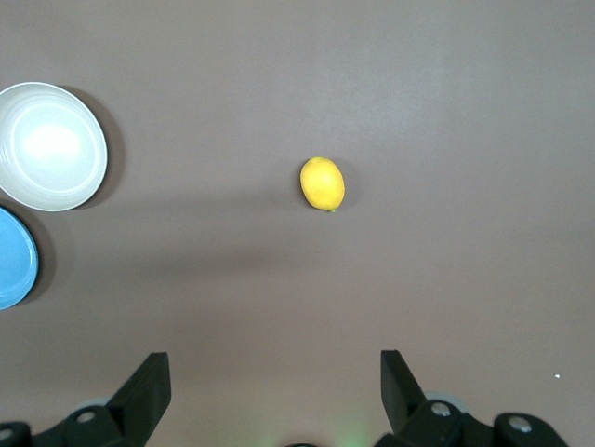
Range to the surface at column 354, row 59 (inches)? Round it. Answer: 22 inches from the camera.
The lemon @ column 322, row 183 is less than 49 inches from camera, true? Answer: Yes
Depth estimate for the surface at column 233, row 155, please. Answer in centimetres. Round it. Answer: Estimated at 58 centimetres.
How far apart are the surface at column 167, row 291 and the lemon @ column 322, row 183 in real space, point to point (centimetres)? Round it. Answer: Just about 33 centimetres.
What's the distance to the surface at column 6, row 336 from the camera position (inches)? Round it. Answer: 26 inches.
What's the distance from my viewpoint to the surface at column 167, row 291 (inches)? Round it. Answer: Depth: 25 inches.
